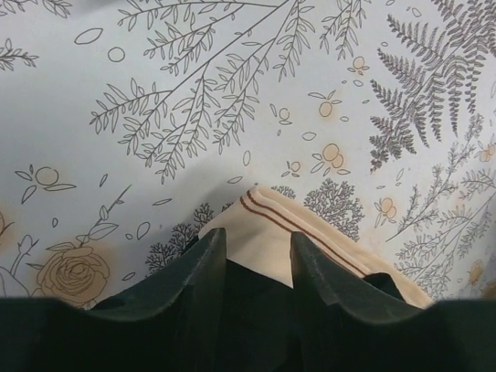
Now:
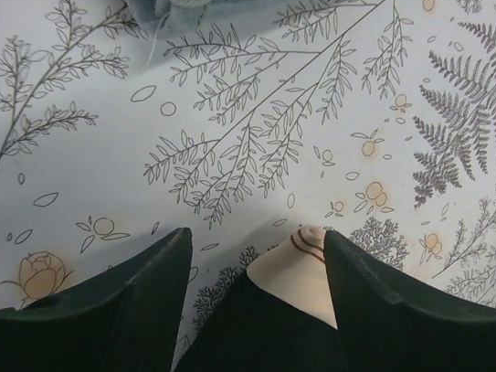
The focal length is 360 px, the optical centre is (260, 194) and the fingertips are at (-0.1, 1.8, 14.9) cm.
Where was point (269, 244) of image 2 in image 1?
[224, 201]
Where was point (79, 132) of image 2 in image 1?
[16, 73]
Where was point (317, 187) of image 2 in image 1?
[273, 146]
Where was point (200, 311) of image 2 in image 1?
[152, 267]
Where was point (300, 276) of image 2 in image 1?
[255, 238]
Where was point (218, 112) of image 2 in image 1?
[171, 62]
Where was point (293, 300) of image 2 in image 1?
[248, 262]
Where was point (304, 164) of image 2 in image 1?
[260, 122]
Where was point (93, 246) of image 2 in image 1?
[35, 197]
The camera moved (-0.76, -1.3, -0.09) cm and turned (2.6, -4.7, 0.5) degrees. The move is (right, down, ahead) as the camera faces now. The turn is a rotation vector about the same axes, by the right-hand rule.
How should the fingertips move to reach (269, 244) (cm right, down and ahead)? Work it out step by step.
Same point in image 1: (224, 201)
Lens distortion: small
Corrected for the turn = (224, 201) rotated by (-2.6, 4.7, -0.5) degrees = (254, 217)
Disparity in y = 217 - 244 = -27 px
Pixels from centre = 217 - 194 = 23 px
Depth = (focal length × move down - pixels from centre × move ahead) / disparity = (360 × (-1.3) - 23 × (-0.09)) / (-27) = (-468 - (-2.07)) / (-27) = -465.93 / (-27) = 17.3 cm
Right of the camera = (x - centre x) × depth / focal length = (269 - 260) × 17.3 / 360 = 0.4 cm
Down from the camera = (y - centre y) × depth / focal length = (244 - 194) × 17.3 / 360 = 2.4 cm
Offset = (right, down, depth) - fingertips = (0.4, 2.4, 17.3) - (-0.1, 1.8, 14.9) = (0.5, 0.6, 2.4) cm
Between the fingers? no
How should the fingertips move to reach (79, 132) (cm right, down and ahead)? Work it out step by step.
Same point in image 1: (16, 73)
Lens distortion: small
Corrected for the turn = (16, 73) rotated by (-2.6, 4.7, -0.5) degrees = (59, 98)
Disparity in y = 98 - 132 = -34 px
Pixels from centre = 98 - 194 = -96 px
Depth = (focal length × move down - pixels from centre × move ahead) / disparity = (360 × (-1.3) - (-96) × (-0.09)) / (-34) = (-468 - 8.64) / (-34) = -476.64 / (-34) = 14.0 cm
Right of the camera = (x - centre x) × depth / focal length = (79 - 260) × 14.0 / 360 = -7.0 cm
Down from the camera = (y - centre y) × depth / focal length = (132 - 194) × 14.0 / 360 = -2.4 cm
Offset = (right, down, depth) - fingertips = (-7.0, -2.4, 14.0) - (-0.1, 1.8, 14.9) = (-6.9, -4.2, -0.9) cm
Between the fingers? no
